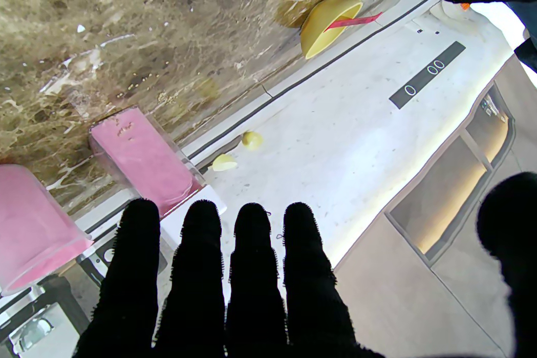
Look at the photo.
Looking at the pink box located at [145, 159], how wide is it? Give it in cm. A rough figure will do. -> 6 cm.
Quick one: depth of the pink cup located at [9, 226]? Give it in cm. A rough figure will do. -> 19 cm.
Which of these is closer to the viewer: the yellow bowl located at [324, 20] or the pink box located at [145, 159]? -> The pink box.
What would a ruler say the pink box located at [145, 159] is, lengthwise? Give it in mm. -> 102 mm.
